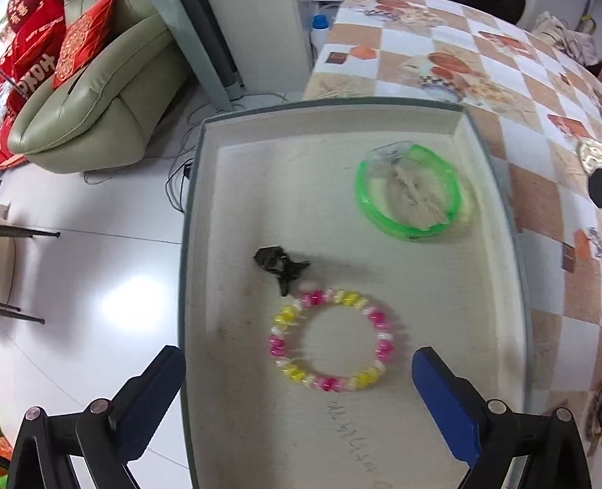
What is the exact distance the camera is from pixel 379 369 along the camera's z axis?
14.5cm

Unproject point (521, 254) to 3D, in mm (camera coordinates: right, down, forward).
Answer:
(141, 2, 134)

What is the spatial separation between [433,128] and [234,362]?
0.238 metres

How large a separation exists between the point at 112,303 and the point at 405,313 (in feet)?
3.379

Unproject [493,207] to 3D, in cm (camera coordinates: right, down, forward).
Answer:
(13.6, -2.9, 15.7)

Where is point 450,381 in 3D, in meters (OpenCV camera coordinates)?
(0.051, 0.045, 0.074)

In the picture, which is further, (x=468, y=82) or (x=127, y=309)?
(x=127, y=309)

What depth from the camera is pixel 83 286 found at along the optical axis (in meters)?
0.871

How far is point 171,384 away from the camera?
0.284ft

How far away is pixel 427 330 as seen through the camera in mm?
156

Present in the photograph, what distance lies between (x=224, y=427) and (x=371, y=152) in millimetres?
222

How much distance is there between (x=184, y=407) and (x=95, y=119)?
0.836m

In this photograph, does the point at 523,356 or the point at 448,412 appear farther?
the point at 523,356

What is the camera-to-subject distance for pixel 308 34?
31.29 inches

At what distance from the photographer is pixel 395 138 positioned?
0.205 m

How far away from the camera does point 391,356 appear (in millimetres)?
153

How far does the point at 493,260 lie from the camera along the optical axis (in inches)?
6.32

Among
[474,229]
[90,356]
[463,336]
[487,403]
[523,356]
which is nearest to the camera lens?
[487,403]

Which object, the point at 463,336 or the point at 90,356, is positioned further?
the point at 90,356

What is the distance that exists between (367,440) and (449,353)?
78 millimetres

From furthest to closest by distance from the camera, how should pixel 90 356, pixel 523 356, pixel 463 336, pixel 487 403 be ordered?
pixel 90 356 > pixel 463 336 > pixel 523 356 > pixel 487 403

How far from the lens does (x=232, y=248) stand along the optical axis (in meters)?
0.190

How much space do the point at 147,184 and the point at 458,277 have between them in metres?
1.100
